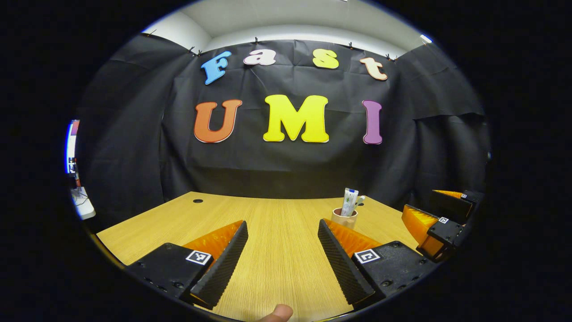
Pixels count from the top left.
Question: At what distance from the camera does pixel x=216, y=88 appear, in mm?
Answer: 533mm

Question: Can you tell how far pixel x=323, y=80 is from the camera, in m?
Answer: 0.532m

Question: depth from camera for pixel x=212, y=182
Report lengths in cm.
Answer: 55.8cm

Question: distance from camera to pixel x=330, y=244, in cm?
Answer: 9.5cm

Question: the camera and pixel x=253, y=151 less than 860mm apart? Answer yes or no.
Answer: Yes

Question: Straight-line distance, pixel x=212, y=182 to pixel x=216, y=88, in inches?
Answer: 19.7in

